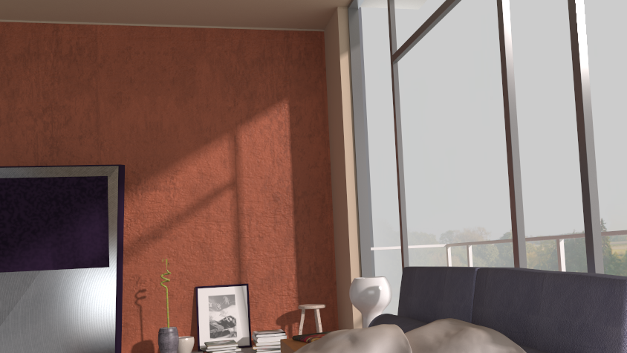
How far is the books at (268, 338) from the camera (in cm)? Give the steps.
Opposite edges: (253, 340), (286, 337)
True size ≈ 27.8 cm
Size in pixels = √((286 − 253)² + (340 − 337)²) = 33 px
Focal length ≈ 660 px
Distance = focal length × true size / size in pixels = 660 × 27.8 / 33 = 556.0 cm
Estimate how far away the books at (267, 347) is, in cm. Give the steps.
Opposite edges: (253, 348), (280, 346)
True size ≈ 23.0 cm
Size in pixels = √((280 − 253)² + (348 − 346)²) = 27 px
Distance = focal length × true size / size in pixels = 660 × 23.0 / 27 = 562.2 cm
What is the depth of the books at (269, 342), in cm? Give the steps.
Opposite edges: (254, 343), (280, 343)
True size ≈ 21.4 cm
Size in pixels = 280 − 254 = 26 px
Distance = focal length × true size / size in pixels = 660 × 21.4 / 26 = 543.2 cm
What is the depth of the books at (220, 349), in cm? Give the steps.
Opposite edges: (206, 349), (239, 348)
True size ≈ 27.7 cm
Size in pixels = √((239 − 206)² + (349 − 348)²) = 33 px
Distance = focal length × true size / size in pixels = 660 × 27.7 / 33 = 554.0 cm
